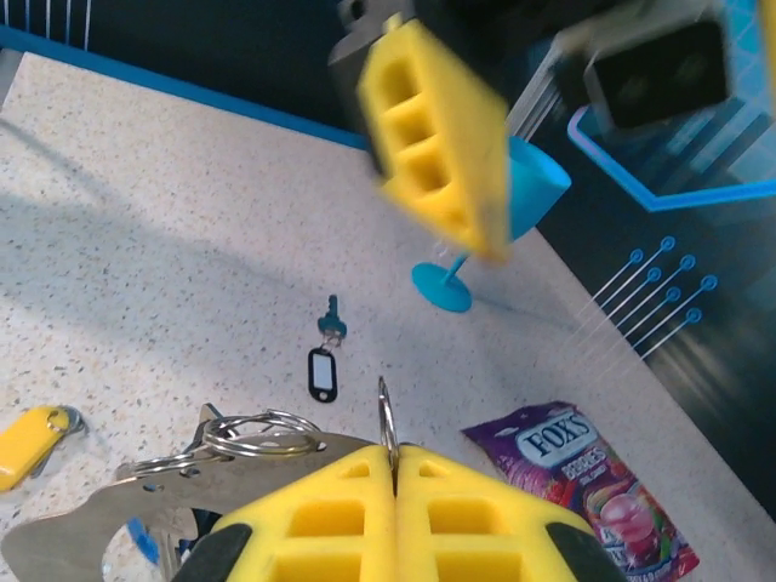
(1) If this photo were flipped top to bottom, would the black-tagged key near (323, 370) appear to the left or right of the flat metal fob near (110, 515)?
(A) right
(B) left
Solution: (A) right
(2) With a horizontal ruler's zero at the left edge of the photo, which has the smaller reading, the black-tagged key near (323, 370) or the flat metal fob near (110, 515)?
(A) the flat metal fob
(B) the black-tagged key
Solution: (A) the flat metal fob
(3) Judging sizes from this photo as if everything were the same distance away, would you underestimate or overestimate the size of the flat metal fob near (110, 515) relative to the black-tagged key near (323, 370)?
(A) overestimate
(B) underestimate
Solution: (A) overestimate
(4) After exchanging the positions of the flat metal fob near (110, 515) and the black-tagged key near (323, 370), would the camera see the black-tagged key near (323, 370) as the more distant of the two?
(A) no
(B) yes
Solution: (A) no
